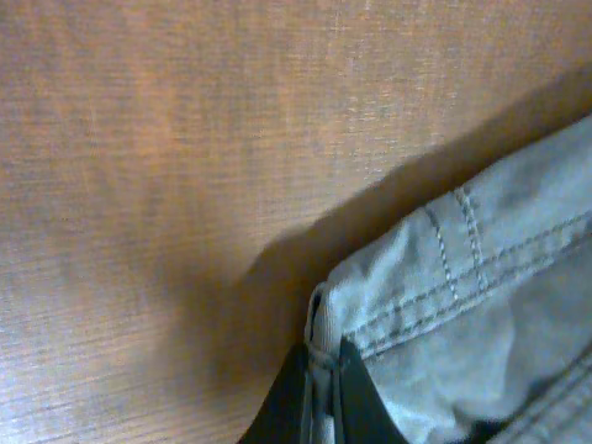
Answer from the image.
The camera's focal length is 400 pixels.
Along the viewing direction, how far away is the spot at pixel (479, 111) in mm? Number only.
98

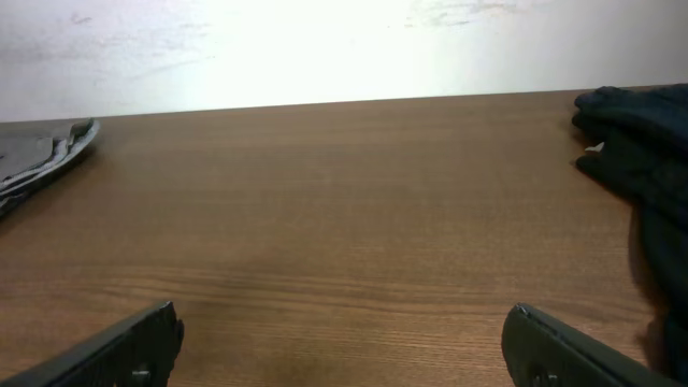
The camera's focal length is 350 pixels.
Along the viewing direction, how far away is the spot at pixel (584, 117) in mm? Number only.
437

